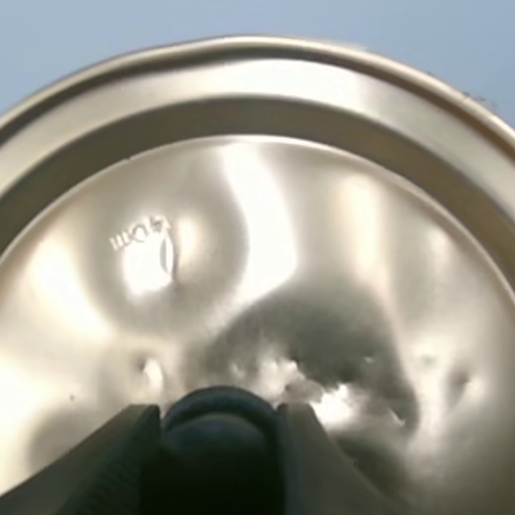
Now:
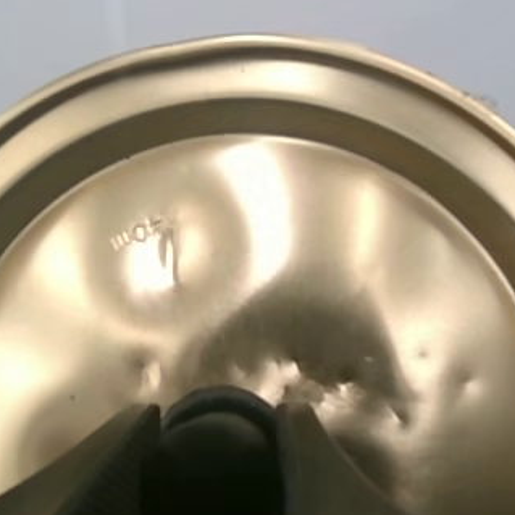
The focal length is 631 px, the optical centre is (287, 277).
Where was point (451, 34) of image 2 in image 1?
out of view
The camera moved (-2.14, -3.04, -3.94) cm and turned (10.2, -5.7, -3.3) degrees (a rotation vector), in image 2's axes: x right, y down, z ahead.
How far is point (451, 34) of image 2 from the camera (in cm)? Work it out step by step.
Match in image 1: out of view, so can't triangulate
Depth ≈ 41.1 cm
